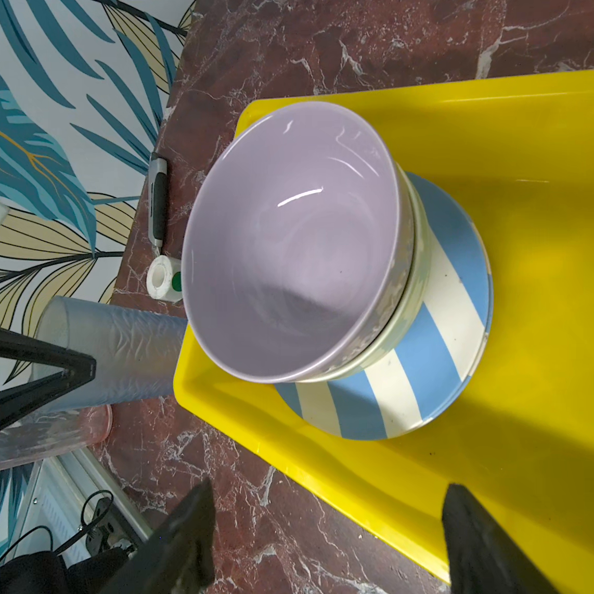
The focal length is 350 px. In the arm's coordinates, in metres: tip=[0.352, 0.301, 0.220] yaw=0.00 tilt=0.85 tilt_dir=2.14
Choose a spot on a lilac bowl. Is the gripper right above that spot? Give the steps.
Lilac bowl: at (288, 248)
Where the gripper would land: (459, 425)
Error right in the image ≈ -0.098 m
Error up in the image ≈ 0.122 m
Image right, in the arm's axes = (cos(yaw), sin(yaw)) = (cos(0.00), sin(0.00)) = (1.000, 0.000)
Image up, in the arm's axes = (-sin(yaw), cos(yaw)) = (0.000, 1.000)
Move = error right × image right + error up × image up = -0.098 × (1.000, 0.000) + 0.122 × (0.000, 1.000) = (-0.098, 0.122) m
New position = tip + move = (0.352, 0.301) + (-0.098, 0.122) = (0.254, 0.423) m
Length of the move = √((-0.098)² + 0.122²) = 0.156 m
Lined up (within 0.02 m)? 0.156 ≥ 0.02, so no
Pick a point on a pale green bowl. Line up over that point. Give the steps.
Pale green bowl: at (415, 276)
Where the gripper would land: (459, 425)
Error right in the image ≈ 0.003 m
Error up in the image ≈ 0.082 m
Image right, in the arm's axes = (cos(yaw), sin(yaw)) = (cos(0.00), sin(0.00)) = (1.000, 0.000)
Image up, in the arm's axes = (-sin(yaw), cos(yaw)) = (0.000, 1.000)
Move = error right × image right + error up × image up = 0.003 × (1.000, 0.000) + 0.082 × (0.000, 1.000) = (0.003, 0.082) m
New position = tip + move = (0.352, 0.301) + (0.003, 0.082) = (0.355, 0.383) m
Length of the move = √(0.003² + 0.082²) = 0.082 m
Lined up already (within 0.02 m)? 0.082 ≥ 0.02, so no
